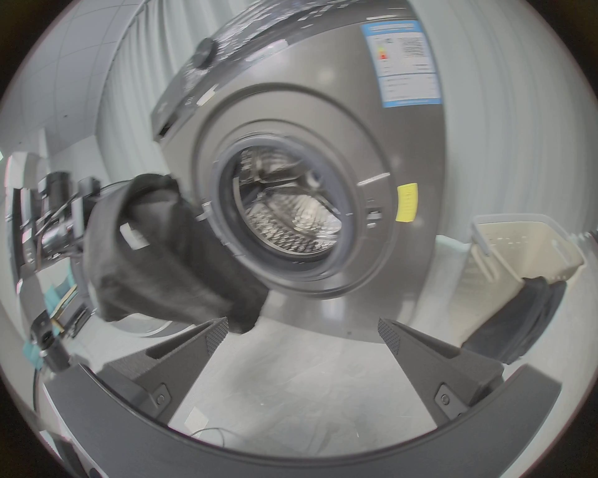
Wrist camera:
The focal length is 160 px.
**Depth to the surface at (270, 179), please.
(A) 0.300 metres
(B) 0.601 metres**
B

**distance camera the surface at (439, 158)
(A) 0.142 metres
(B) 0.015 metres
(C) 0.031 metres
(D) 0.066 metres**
A

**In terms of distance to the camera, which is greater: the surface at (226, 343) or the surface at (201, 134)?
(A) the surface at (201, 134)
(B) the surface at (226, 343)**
B

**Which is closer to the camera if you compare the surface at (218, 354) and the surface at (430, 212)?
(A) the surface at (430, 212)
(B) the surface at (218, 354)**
A

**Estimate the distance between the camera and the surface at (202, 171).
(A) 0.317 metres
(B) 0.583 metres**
A

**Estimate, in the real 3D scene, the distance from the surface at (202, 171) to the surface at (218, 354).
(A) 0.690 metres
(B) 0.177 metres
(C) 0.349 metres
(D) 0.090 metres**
A

